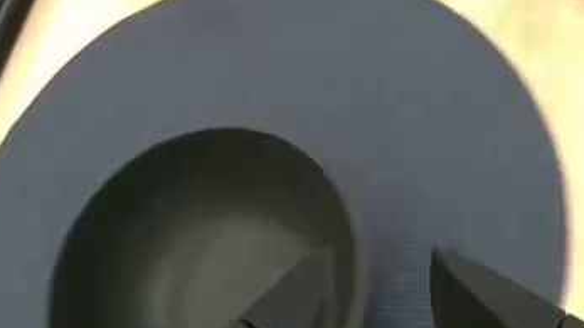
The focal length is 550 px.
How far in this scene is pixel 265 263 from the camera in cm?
29.1

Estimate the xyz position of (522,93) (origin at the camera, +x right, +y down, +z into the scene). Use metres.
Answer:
(0.137, -0.042, 0.315)

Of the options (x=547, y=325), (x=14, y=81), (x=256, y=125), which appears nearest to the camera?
(x=547, y=325)

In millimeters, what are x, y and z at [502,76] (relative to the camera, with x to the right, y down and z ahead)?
(128, -53, 324)

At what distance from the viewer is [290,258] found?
286mm

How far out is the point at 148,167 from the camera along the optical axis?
0.279 meters

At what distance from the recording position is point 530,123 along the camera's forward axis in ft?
1.003

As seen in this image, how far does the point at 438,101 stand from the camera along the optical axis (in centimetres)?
32.8

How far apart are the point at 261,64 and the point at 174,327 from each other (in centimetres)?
18.2

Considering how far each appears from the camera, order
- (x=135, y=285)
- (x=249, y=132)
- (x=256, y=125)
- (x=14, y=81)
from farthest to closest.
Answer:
(x=14, y=81)
(x=256, y=125)
(x=135, y=285)
(x=249, y=132)

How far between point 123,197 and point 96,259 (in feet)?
0.109

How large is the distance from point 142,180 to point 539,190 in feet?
0.689

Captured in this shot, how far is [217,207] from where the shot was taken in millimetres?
297

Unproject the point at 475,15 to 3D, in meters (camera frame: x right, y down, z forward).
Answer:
(0.121, -0.098, 0.353)

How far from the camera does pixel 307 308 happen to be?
3.03 inches

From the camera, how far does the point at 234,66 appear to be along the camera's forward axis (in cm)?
38.4

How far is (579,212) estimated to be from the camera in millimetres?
279

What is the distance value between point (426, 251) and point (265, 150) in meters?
0.103

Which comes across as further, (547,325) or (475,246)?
(475,246)

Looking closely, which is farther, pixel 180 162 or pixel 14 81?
pixel 14 81

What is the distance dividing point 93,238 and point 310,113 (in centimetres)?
15.0

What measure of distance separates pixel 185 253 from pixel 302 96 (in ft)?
0.414

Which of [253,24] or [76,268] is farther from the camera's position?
[253,24]
